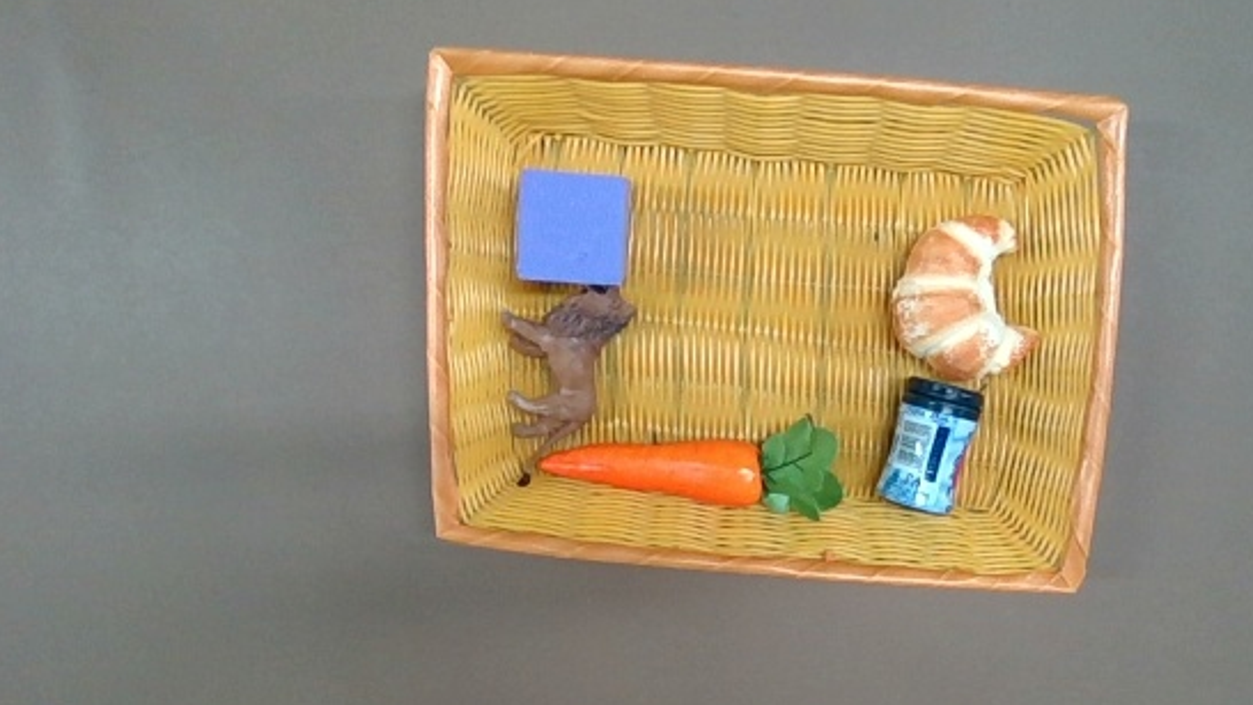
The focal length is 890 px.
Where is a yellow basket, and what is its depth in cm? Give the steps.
Pixel: (1095, 350)
Endpoints: (427, 298), (1114, 347)
Apparent span = sqrt((1114 - 427)^2 + (347 - 298)^2) = 689 px
Real span ≈ 39.3 cm
Distance from the camera = focal length * real span / apparent span = 890 * 39.3 / 689 = 50.8 cm
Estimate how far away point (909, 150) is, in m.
0.53
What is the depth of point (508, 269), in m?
0.55
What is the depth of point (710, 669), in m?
0.60
